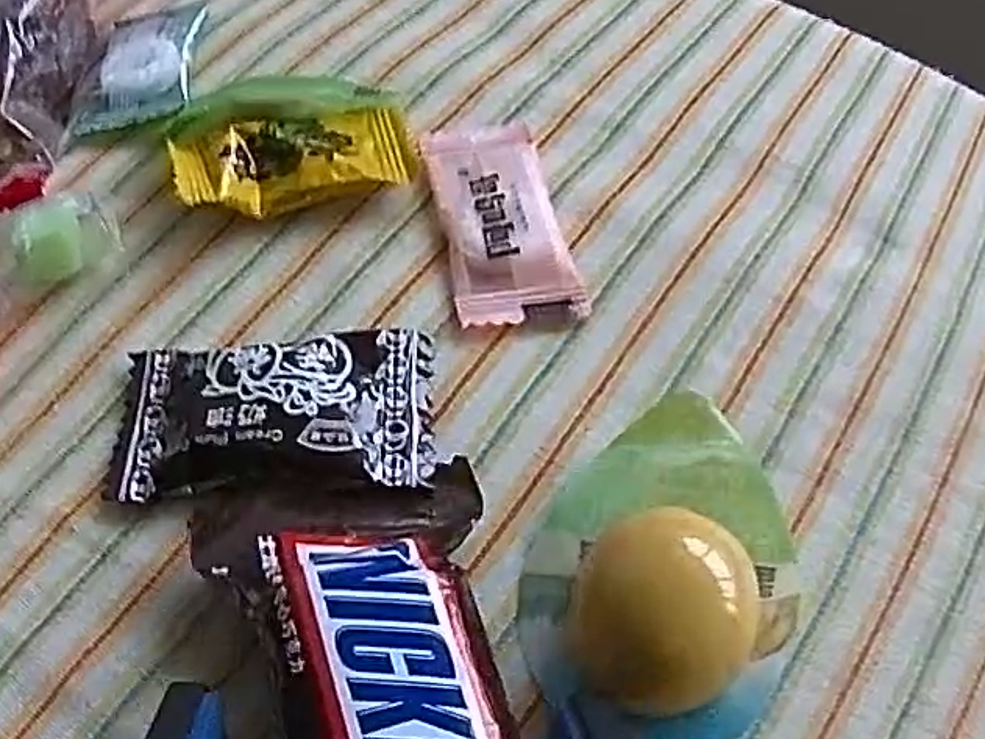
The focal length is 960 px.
[request] Swiping on a touchscreen showing this image from the pink packet at (503, 228) straight over to the yellow packet at (284, 166), would the swipe go left or right?
[reply] left
[request] In a selfie-style mirrored version of this photo, is the black packet at (284, 416) on the right side?
[reply] yes
[request] Does nudging the yellow packet at (284, 166) on its right side, as the camera sees it, move it closer or farther, relative to the yellow round candy at (667, 627)?
[reply] farther
[request] Putting the pink packet at (503, 228) and the yellow round candy at (667, 627) in a lunchbox without changing their sideways order in the image, on which side does the pink packet at (503, 228) end up: left or right?
[reply] left
[request] If the black packet at (284, 416) were pushed to the right in the image, would it end up nearer the photo's centre?
[reply] yes
